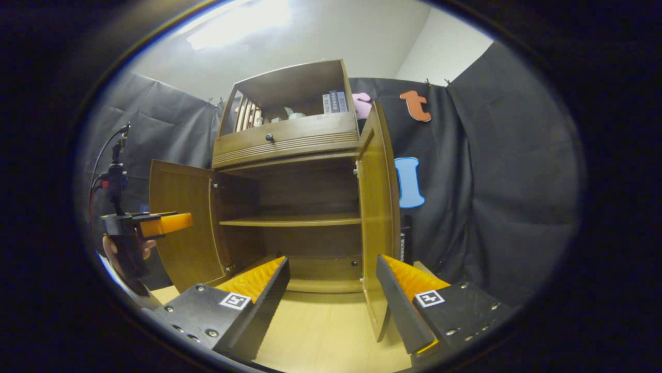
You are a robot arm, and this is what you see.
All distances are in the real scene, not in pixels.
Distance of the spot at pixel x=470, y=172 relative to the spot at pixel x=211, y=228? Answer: 140.4 cm.
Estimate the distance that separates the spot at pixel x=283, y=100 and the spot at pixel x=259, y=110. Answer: 19.5 cm.
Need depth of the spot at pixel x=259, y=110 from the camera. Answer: 91.8 cm.
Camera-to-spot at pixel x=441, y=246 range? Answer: 78.9 cm.
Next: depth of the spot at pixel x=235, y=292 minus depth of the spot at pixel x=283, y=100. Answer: -78.8 cm.
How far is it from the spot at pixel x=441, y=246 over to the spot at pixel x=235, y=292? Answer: 106.1 cm.
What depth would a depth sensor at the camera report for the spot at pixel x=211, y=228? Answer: 48.7 cm.
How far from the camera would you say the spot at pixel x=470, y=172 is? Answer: 77.9 cm.
